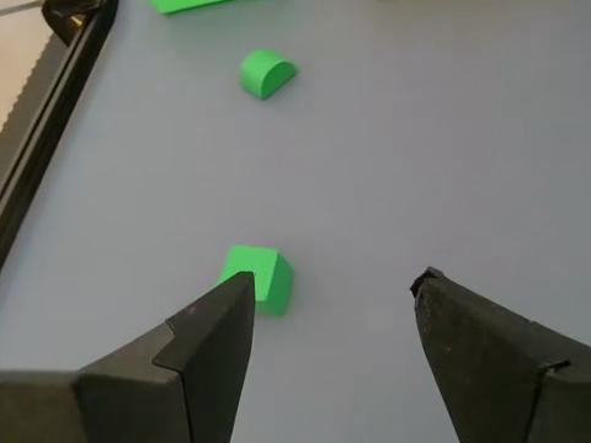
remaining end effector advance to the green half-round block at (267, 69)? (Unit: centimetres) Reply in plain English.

In the gripper's forward direction, the gap from the tips to the green half-round block at (267, 69) measures 22.9 cm.

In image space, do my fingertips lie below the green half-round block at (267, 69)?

Yes.

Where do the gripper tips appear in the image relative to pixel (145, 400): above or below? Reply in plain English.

In the image, the gripper tips are above pixel (145, 400).

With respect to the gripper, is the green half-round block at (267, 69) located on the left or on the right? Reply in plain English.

With respect to the fingers, the green half-round block at (267, 69) is located on the left.

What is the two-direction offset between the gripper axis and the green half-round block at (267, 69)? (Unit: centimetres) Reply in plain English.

The sideways and vertical offset from the gripper's axis to the green half-round block at (267, 69) is 3.4 cm left and 6.4 cm up.

